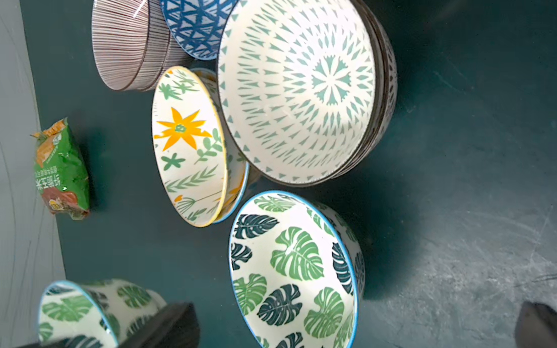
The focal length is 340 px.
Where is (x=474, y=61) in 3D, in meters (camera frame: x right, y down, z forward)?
(0.123, -0.066, 0.190)

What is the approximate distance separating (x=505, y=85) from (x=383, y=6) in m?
0.100

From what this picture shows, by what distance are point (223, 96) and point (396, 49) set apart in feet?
0.407

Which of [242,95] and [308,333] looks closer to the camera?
[242,95]

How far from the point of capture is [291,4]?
209 mm

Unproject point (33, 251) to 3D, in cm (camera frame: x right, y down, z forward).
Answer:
(-44.3, 12.6, 75.7)

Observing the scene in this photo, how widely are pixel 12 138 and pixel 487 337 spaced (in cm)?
83.6

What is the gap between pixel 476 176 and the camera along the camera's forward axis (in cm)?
20.0

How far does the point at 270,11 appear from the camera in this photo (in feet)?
0.707

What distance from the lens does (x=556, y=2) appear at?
0.155 m

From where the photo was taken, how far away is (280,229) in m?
0.290

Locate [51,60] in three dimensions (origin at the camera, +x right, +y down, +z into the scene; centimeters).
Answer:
(-38.4, -19.0, 66.2)

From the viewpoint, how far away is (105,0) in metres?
0.363

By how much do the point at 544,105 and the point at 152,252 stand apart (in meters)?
0.470

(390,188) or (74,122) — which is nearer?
(390,188)

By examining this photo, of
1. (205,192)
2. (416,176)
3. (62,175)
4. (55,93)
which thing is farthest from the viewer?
(55,93)

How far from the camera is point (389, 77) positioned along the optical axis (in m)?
0.171

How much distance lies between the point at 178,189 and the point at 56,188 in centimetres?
35.7

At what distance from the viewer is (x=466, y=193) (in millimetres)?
207

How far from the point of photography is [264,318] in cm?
28.6

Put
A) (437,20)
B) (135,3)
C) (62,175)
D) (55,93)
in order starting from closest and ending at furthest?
(437,20) → (135,3) → (62,175) → (55,93)

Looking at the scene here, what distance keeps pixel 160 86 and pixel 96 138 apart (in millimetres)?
318

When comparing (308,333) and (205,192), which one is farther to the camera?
(205,192)
